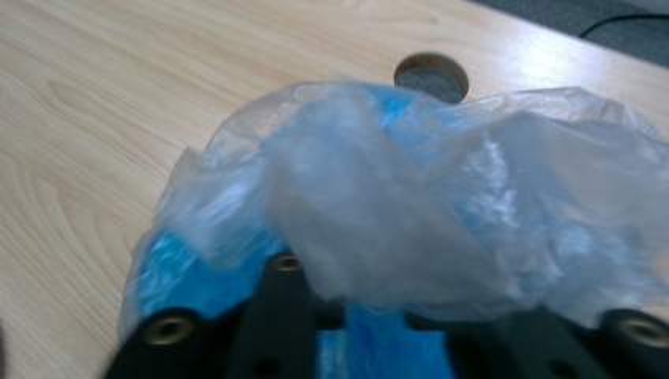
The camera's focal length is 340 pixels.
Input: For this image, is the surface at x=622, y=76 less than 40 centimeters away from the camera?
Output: yes
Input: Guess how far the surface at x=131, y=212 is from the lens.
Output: Approximately 19.5 centimeters.
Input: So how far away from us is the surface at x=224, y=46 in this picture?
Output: Approximately 24.7 centimeters.
